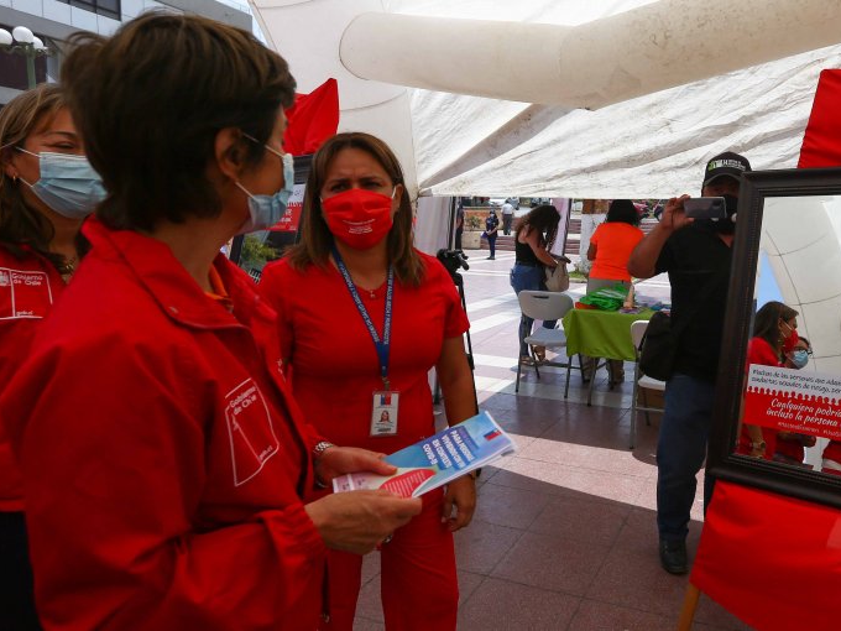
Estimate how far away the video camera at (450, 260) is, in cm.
476.2
